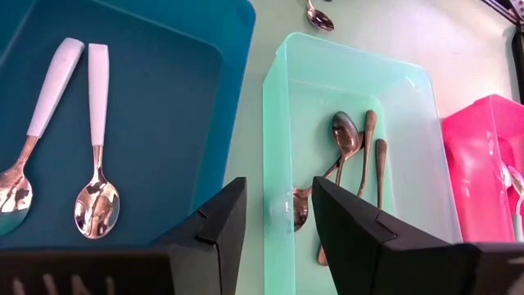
Q1. Can you confirm the jaws are lined up with the dark-teal tray located at (x=155, y=97) to within 43mm? (Y/N)
A1. N

Q2. The mint tray located at (x=359, y=82): still ahead of the fingertips after they advance 140mm in the direction they face? (Y/N)
A2. Y

Q3. The mint tray located at (x=359, y=82) is the target. How far do I shift sideways and vertically to align? Measure in mm. Roughly is fine.
A3. Right 107mm, then up 17mm

Q4. Along the approach axis only, how far from the fingertips to the dark-teal tray located at (x=155, y=97)? Measure in mm. Roughly is fine.
A4. 147mm

